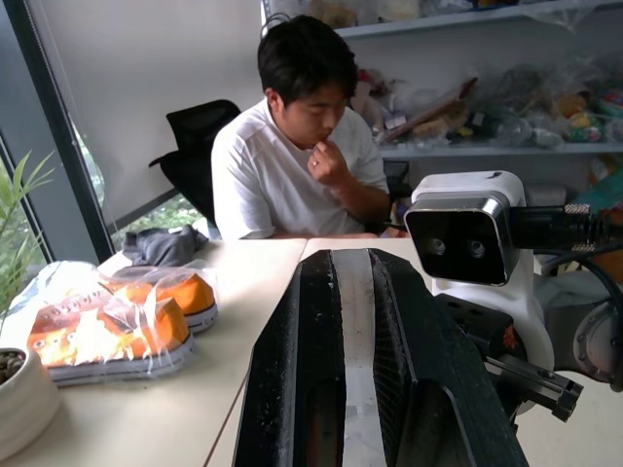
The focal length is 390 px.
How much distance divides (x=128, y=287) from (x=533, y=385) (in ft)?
1.44

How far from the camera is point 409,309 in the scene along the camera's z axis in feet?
0.24

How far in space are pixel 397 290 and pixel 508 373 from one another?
0.10 metres

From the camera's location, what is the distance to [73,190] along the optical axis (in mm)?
957

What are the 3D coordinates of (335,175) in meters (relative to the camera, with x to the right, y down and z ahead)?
(0.065, -0.146, 0.906)

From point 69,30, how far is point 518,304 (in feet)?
3.78

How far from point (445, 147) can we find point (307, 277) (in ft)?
5.04

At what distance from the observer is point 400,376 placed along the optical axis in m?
0.06

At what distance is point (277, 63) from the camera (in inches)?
31.27

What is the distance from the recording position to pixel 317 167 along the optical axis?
90.1cm

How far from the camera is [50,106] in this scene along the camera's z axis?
89.3 cm

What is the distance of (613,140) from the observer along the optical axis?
1296mm

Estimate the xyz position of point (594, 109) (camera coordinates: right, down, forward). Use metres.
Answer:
(1.028, -0.463, 1.360)

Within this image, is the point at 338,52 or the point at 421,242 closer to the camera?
the point at 421,242

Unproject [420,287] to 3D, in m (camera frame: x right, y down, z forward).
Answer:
(0.023, 0.010, 0.079)

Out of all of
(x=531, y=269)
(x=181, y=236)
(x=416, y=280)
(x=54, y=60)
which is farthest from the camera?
(x=54, y=60)

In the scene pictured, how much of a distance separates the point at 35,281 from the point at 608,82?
1.81 m

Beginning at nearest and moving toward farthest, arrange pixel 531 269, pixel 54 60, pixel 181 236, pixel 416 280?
pixel 416 280 < pixel 531 269 < pixel 181 236 < pixel 54 60

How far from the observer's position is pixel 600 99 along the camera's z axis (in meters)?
1.37

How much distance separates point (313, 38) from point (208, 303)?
58.5 cm

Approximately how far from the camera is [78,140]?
95.7cm

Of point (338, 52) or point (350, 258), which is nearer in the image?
point (350, 258)
